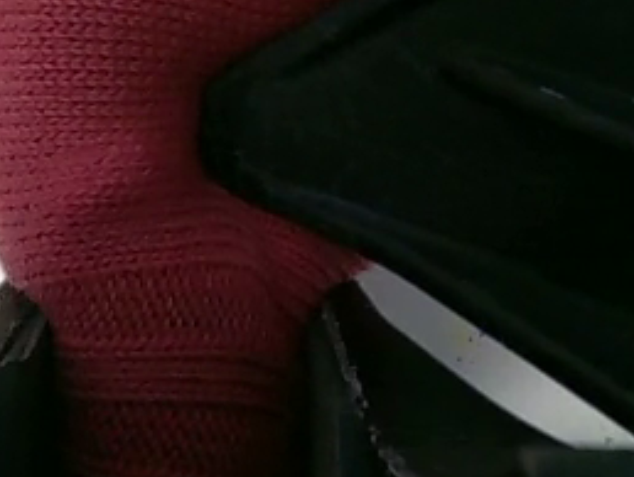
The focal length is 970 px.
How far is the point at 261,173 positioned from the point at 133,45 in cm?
2.0

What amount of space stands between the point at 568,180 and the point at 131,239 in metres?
0.047

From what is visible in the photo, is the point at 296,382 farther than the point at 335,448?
Yes

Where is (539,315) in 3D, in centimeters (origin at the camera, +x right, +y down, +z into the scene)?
(2.2, 0.8, 10.1)

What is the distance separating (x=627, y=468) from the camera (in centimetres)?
3.5

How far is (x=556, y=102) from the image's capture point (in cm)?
9.5

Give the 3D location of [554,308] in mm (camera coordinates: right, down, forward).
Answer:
(24, 7, 101)

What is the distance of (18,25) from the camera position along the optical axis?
4.03 inches

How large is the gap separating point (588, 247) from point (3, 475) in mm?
71

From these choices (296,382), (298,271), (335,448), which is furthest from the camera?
(298,271)

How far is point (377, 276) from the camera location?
0.167 metres

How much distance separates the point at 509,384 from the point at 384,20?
94mm

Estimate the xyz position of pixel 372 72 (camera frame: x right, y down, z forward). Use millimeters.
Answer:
(6, -18, 102)

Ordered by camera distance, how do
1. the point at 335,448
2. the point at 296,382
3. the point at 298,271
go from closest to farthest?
the point at 335,448
the point at 296,382
the point at 298,271

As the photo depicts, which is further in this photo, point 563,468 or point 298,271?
point 298,271

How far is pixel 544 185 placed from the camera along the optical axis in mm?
99

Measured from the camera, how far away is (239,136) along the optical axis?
4.18 inches

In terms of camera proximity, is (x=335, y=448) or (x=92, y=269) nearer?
(x=335, y=448)

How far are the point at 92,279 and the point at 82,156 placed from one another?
14 millimetres

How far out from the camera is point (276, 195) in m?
0.107

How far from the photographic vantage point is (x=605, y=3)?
3.59 inches

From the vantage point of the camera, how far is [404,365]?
0.102m

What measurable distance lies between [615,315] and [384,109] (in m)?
0.031
